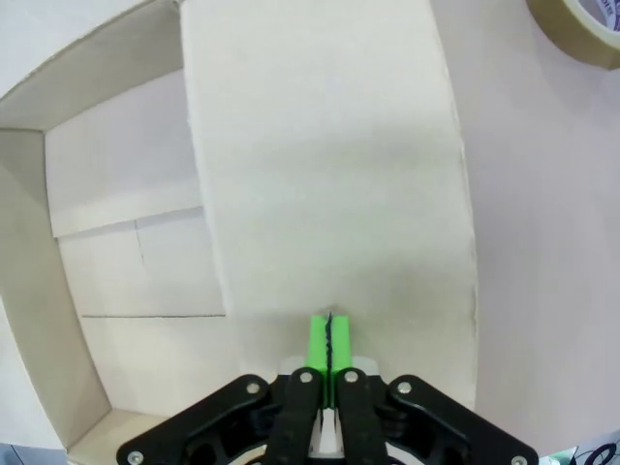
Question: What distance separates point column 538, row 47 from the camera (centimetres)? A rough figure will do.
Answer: 21 cm

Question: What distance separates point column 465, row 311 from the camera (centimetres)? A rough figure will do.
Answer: 16 cm

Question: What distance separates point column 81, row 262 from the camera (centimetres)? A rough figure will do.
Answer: 31 cm

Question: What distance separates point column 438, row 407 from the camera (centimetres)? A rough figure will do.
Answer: 9 cm

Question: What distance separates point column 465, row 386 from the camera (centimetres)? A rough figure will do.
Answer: 17 cm

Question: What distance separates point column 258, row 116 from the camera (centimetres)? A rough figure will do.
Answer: 16 cm

